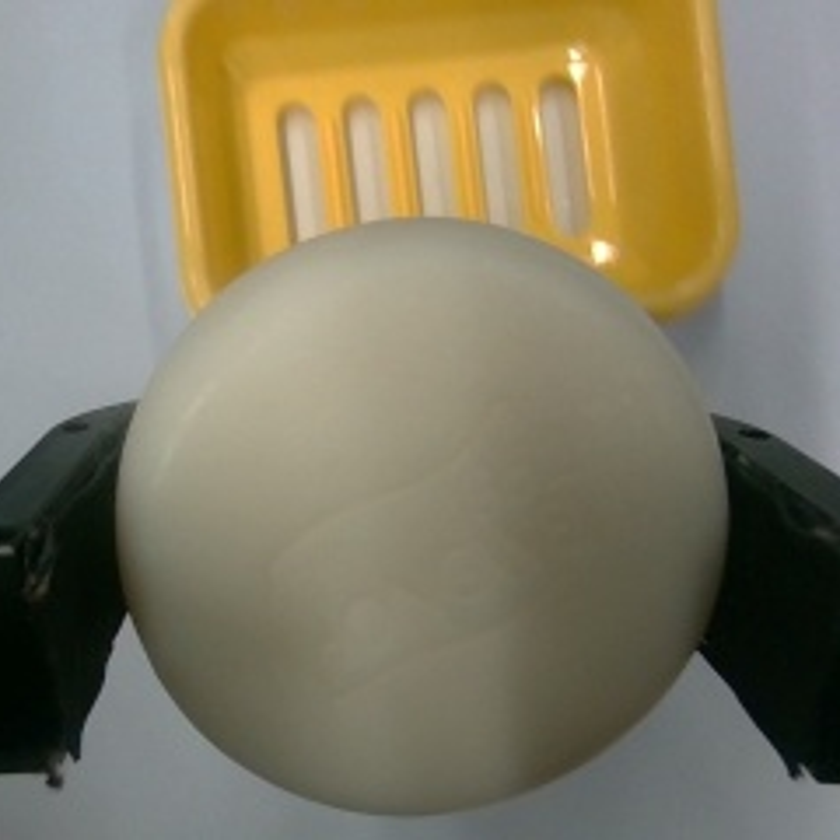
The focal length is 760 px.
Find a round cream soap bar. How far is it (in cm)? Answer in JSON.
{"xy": [425, 495], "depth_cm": 6.5}
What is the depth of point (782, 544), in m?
0.07
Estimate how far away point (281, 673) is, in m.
0.07
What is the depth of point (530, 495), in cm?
6.5
